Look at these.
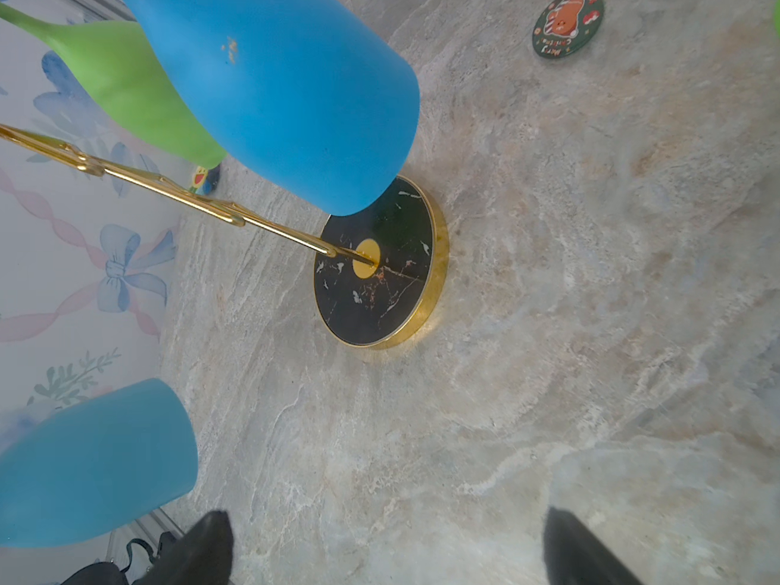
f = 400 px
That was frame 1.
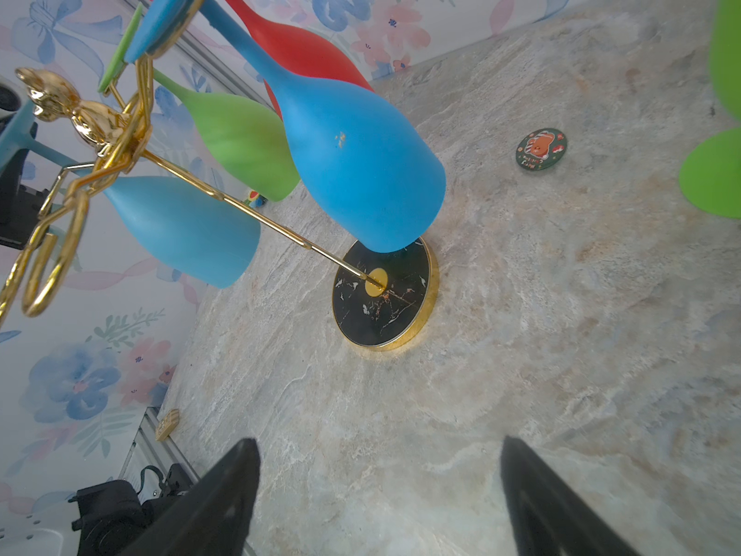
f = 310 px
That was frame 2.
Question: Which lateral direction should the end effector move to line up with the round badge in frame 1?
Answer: Right

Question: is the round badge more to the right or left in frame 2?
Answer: Right

